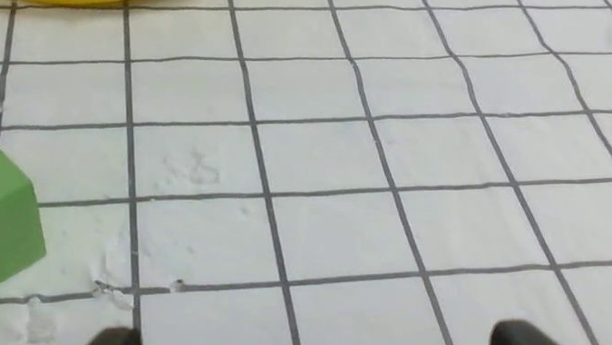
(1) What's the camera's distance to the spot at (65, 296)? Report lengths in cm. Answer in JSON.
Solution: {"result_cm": 25.3}
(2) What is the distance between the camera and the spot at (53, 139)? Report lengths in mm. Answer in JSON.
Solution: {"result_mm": 300}
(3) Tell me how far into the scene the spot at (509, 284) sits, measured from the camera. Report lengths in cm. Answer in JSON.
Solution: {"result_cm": 27.9}
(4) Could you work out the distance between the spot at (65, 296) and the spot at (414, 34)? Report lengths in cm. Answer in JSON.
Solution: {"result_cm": 20.1}
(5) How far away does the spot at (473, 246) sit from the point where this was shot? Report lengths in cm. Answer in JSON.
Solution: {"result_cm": 28.9}
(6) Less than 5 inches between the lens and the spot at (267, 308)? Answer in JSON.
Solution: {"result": false}
